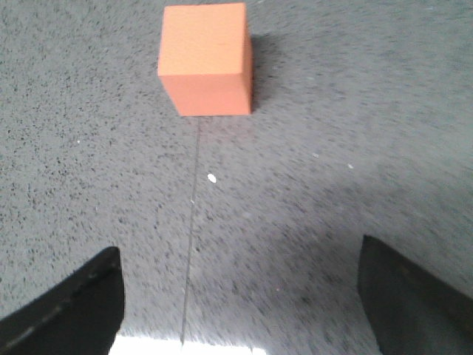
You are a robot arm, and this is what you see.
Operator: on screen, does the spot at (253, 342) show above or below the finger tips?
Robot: Below.
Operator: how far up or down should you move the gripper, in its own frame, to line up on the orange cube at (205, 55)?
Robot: Up 6 cm.
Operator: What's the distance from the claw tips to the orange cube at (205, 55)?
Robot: 18 cm.
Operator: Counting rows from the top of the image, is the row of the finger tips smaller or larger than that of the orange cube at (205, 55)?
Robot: Larger.
